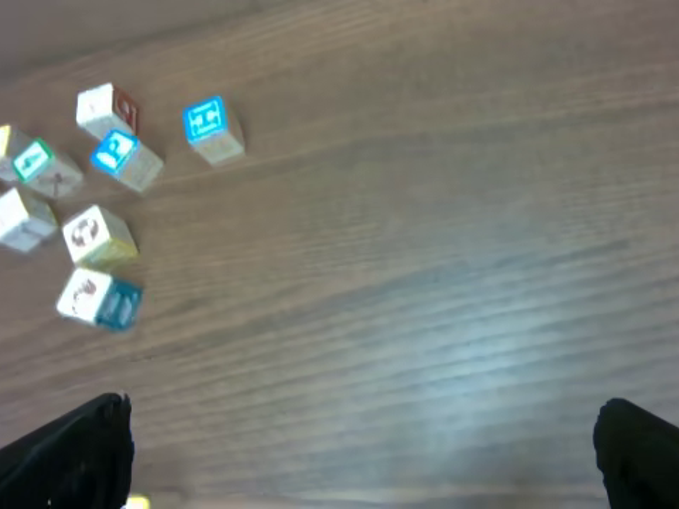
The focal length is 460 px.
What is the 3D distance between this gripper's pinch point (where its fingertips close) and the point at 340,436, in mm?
173

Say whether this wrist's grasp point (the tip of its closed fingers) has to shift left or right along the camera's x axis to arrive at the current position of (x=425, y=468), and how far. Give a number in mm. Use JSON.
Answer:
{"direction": "right", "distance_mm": 37}

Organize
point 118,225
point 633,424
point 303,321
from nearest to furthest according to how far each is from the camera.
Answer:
point 633,424
point 303,321
point 118,225

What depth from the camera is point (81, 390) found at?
0.31 metres

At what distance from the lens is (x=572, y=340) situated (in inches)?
9.34

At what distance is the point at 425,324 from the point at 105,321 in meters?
0.20

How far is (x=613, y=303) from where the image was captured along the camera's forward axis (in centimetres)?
23.8

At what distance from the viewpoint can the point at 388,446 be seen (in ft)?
0.81

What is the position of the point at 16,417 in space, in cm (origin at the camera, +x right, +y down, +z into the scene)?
(-21.2, 10.8, 31.9)

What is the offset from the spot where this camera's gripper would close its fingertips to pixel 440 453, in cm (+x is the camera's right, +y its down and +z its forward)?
(4.6, 7.0, 14.2)

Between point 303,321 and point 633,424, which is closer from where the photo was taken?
point 633,424

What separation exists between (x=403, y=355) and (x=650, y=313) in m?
0.13

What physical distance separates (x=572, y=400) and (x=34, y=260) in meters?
0.38

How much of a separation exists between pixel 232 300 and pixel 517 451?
19.1 centimetres

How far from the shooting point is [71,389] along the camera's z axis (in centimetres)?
31.4

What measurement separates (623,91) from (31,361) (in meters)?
0.44

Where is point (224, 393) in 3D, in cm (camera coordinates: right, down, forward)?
(-6.9, 8.4, 28.3)

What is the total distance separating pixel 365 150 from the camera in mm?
319

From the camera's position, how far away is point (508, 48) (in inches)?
12.47

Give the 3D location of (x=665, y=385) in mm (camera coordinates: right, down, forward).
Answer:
(164, 66, 217)

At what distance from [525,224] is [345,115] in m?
0.15

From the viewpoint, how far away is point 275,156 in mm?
339

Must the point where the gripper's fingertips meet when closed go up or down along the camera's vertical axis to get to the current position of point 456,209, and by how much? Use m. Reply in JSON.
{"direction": "up", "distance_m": 0.062}

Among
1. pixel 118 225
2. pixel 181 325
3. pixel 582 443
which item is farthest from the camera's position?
pixel 118 225

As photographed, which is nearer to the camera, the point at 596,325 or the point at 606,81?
the point at 596,325

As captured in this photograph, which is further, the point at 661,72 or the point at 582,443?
the point at 661,72

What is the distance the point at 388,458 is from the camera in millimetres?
243
